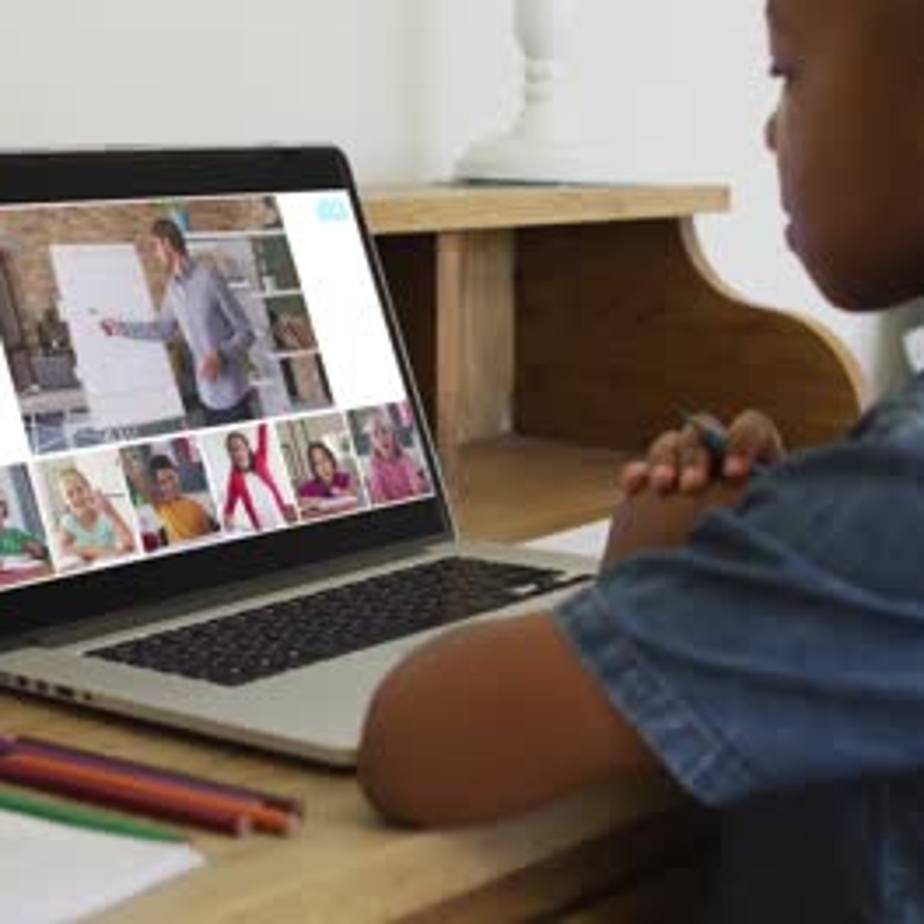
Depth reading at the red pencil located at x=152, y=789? about 4.5ft
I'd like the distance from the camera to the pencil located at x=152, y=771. about 4.6ft
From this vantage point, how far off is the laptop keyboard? about 5.5ft
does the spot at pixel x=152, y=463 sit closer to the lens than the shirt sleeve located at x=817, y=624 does no
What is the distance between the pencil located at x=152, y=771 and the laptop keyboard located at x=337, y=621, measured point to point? about 0.9ft
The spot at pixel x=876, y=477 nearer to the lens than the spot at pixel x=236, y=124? yes
